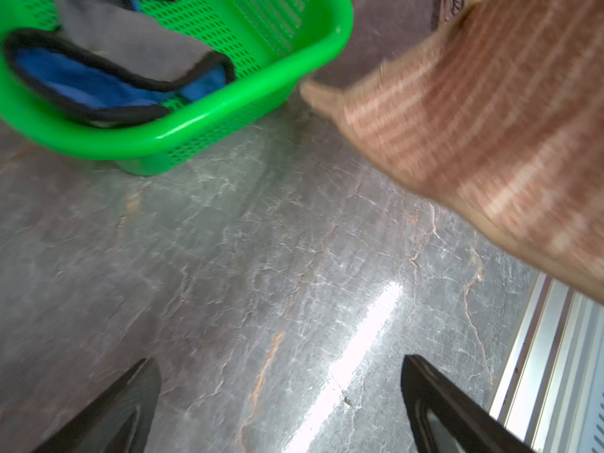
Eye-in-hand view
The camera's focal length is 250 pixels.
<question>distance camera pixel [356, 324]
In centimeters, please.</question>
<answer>Somewhere near 23.8 centimeters.</answer>
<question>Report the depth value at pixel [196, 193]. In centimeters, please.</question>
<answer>23.0 centimeters, roughly.</answer>
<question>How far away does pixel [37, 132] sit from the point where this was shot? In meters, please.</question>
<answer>About 0.122 meters from the camera.</answer>
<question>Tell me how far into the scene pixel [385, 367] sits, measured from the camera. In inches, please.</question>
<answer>Depth: 9.2 inches.</answer>
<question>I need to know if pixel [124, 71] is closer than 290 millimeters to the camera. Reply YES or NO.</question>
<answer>YES</answer>
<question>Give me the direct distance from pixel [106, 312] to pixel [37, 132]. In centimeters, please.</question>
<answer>My estimate is 12.5 centimeters.</answer>
